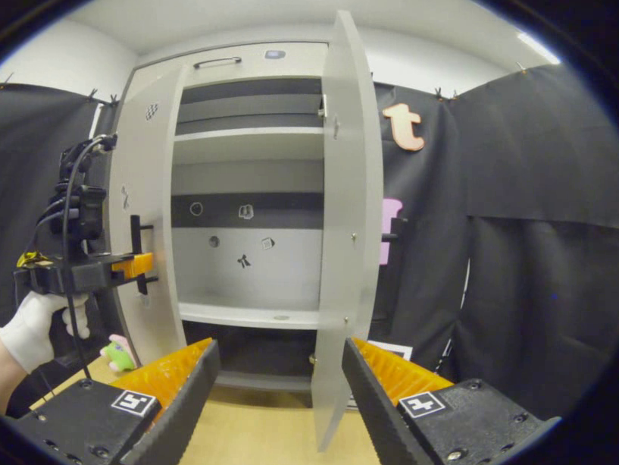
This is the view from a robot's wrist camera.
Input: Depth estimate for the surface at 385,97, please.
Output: ~97.8 cm
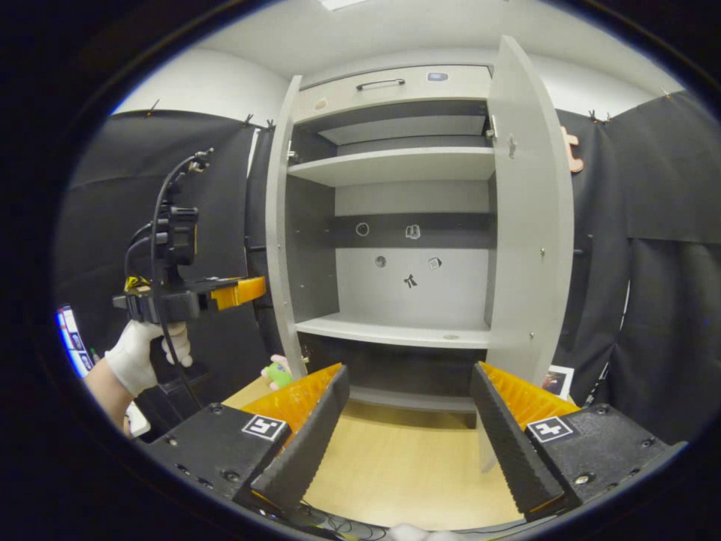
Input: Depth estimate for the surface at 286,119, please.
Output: ~47.3 cm
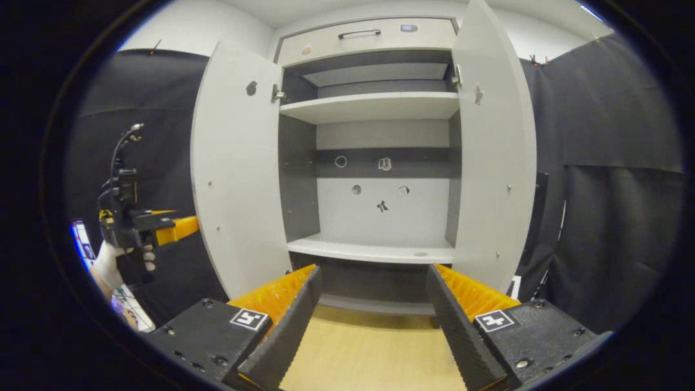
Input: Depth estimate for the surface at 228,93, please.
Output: ~32.1 cm
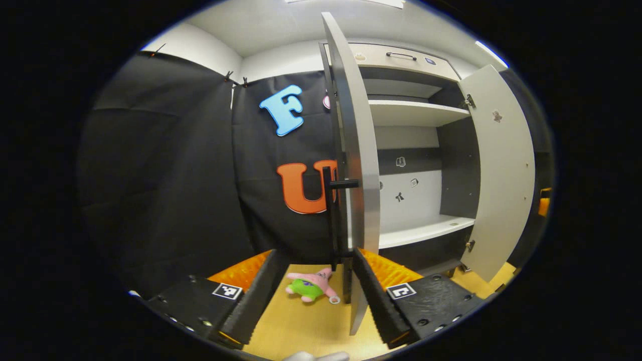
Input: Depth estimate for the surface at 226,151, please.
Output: ~73.9 cm
